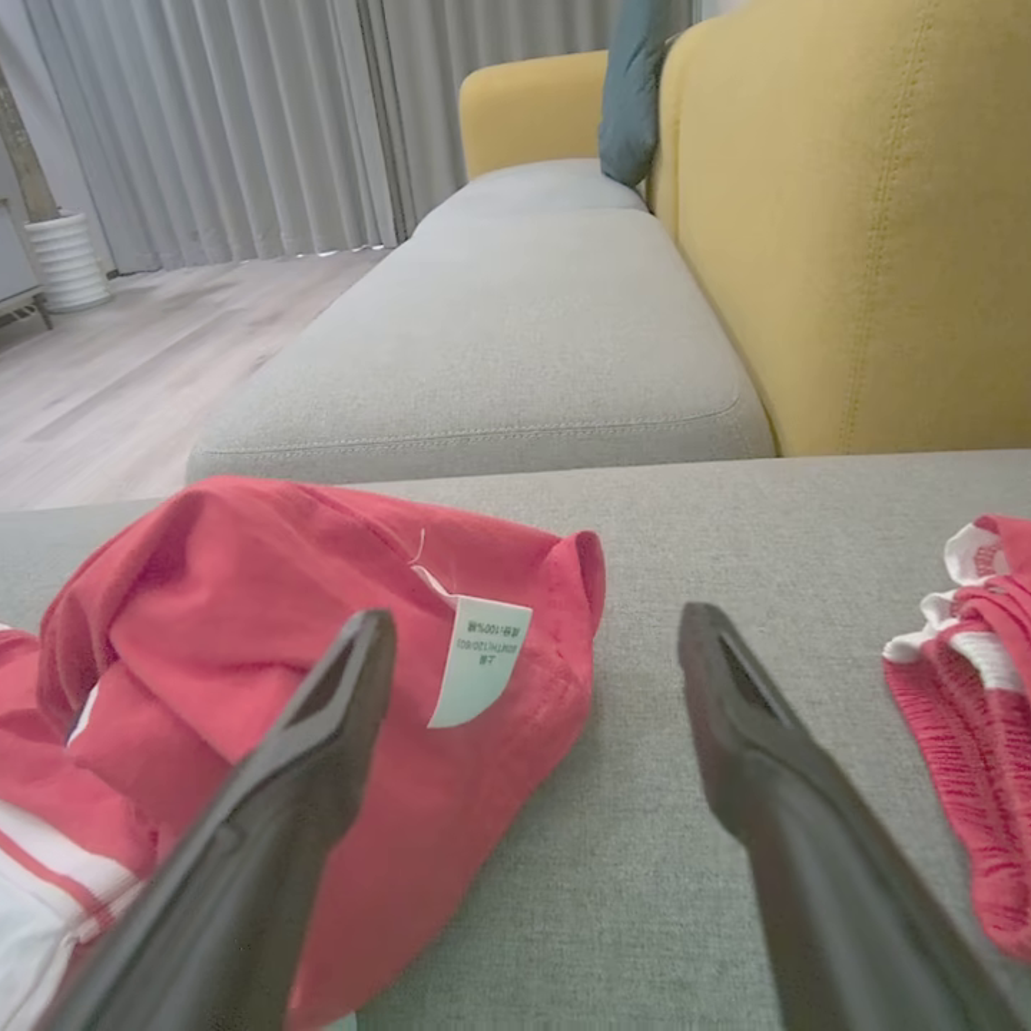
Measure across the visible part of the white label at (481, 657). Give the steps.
True size ~ 3.2 cm
Endpoints: (472, 717), (491, 600)
Apparent size = sqrt((491 - 472)**2 + (717 - 600)**2) = 119 px
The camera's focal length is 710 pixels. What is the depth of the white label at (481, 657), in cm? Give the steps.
Distance from the camera = focal length * true size / apparent size = 710 * 3.2 / 119 = 19.1 cm
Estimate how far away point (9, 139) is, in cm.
279.9
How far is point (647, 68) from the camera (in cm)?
152.0
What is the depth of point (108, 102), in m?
3.297
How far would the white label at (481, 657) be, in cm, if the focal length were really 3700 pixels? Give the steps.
Distance from the camera = focal length * true size / apparent size = 3700 * 3.2 / 119 = 99.5 cm
